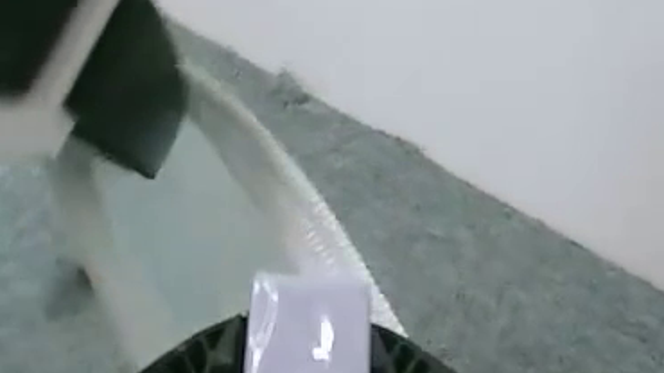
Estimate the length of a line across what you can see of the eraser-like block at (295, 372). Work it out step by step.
Real size ≈ 1.7 cm
Opposite edges: (244, 372), (370, 372)
Size in pixels = 370 - 244 = 126 px
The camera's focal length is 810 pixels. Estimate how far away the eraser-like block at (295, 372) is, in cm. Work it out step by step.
Depth = focal length × real size / size in pixels = 810 × 1.7 / 126 = 10.9 cm
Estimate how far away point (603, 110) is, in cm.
45.1
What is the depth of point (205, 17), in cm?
61.2
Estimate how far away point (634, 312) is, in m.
0.413
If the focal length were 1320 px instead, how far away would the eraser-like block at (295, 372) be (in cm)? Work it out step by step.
Depth = focal length × real size / size in pixels = 1320 × 1.7 / 126 = 17.8 cm
